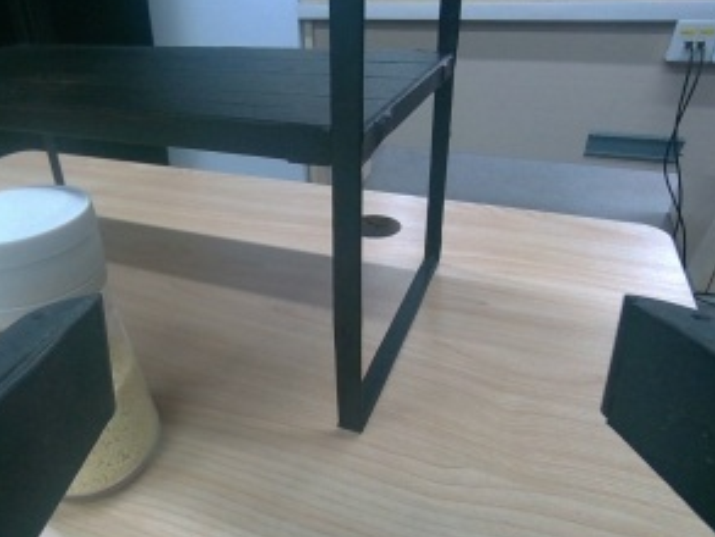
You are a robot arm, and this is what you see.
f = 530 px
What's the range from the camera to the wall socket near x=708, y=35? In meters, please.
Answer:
1.48
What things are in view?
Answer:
Table, black shelf, lidded jar, wall outlet, cables, gripper fingers
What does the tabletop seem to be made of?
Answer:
The tabletop seems to be made of light wood or a wood-look laminate.
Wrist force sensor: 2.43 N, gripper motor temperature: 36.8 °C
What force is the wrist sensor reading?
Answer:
The wrist force sensor reads 2.43 N.
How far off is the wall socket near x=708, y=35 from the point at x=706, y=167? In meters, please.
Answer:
0.36
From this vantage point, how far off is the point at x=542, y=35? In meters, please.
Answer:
1.56
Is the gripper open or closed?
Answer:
It is open.
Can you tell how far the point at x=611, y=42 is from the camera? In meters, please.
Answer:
1.53
